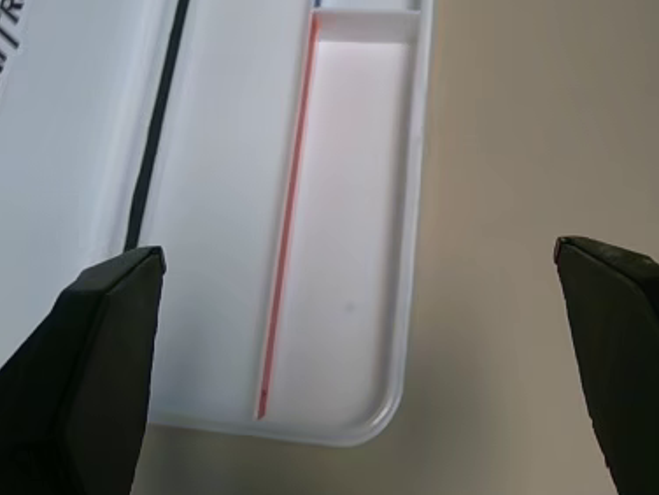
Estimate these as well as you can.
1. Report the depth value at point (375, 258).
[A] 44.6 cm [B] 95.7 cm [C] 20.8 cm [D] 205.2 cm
[C] 20.8 cm
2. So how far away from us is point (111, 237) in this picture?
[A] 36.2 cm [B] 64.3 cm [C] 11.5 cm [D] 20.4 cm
[D] 20.4 cm
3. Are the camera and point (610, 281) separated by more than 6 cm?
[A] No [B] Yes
[B] Yes
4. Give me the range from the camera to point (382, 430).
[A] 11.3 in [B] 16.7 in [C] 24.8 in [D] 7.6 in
[D] 7.6 in
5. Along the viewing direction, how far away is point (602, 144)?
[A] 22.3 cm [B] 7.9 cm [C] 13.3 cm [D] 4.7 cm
[A] 22.3 cm
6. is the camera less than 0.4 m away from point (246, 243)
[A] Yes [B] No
[A] Yes
